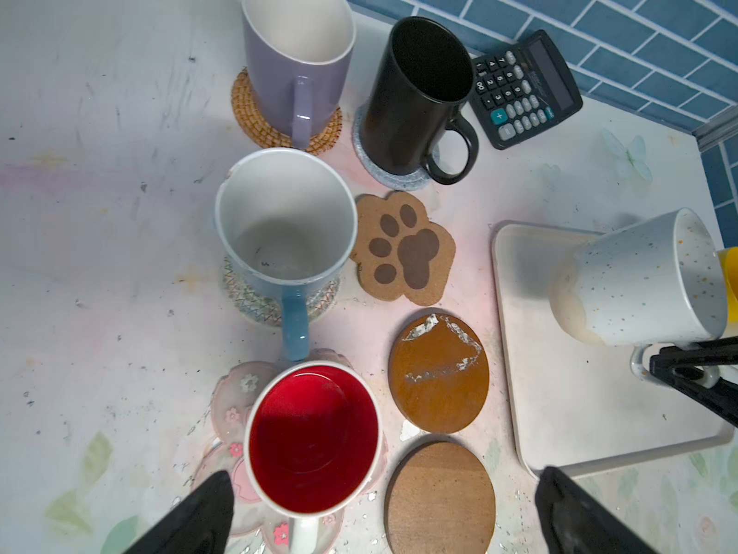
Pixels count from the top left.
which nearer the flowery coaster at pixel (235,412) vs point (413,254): The flowery coaster at pixel (235,412).
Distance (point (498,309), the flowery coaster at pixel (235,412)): 28.3 centimetres.
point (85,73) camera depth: 29.1 centimetres.
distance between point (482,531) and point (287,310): 26.7 centimetres.
